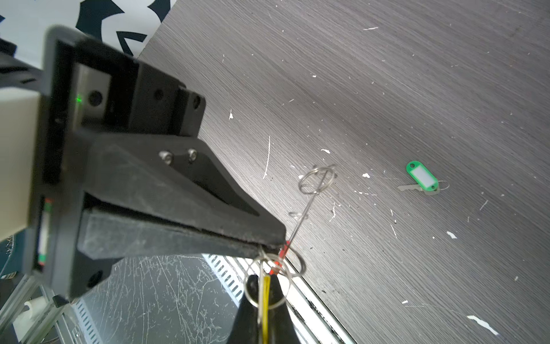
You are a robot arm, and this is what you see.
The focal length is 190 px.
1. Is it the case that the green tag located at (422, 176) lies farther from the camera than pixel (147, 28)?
No
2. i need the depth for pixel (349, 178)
32.6 cm
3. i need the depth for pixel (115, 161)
6.7 cm
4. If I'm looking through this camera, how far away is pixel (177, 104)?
10.9 cm
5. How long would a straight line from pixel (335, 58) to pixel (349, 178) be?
20.8 cm
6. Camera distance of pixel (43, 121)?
6.9 cm
